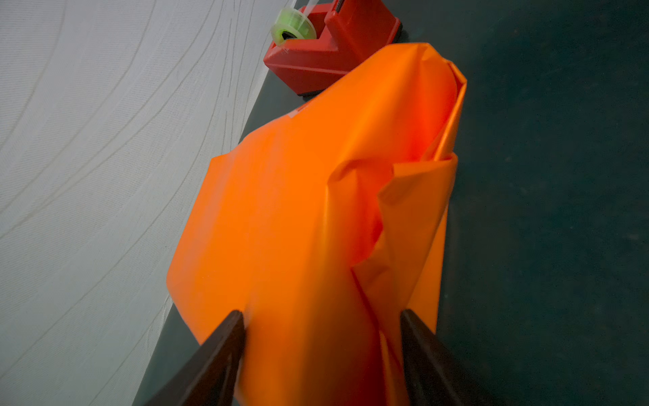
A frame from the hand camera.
Q1. For the orange paper near (312, 243), give the up-or-down offset from the gripper's boresight in the wrist image. In meters, please. Answer in JSON. Positive means down.
A1. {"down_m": -0.043}

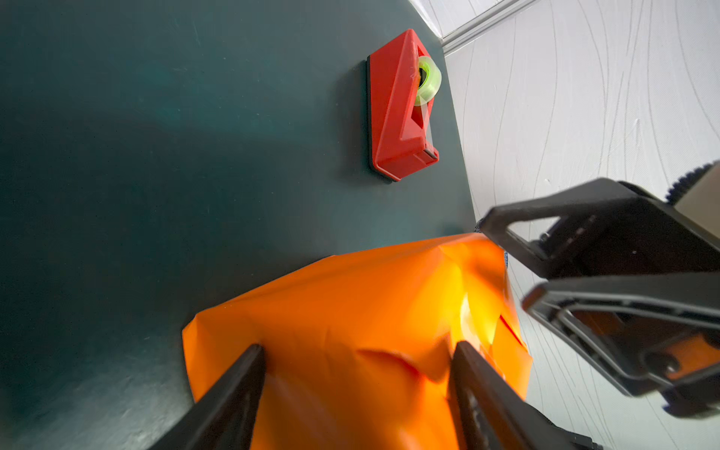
Q2. For the red tape dispenser near (403, 74), give the up-or-down offset from the gripper's boresight in the wrist image. In meters, please. Answer in JSON. Use signs: + is down.
A2. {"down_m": -0.096}

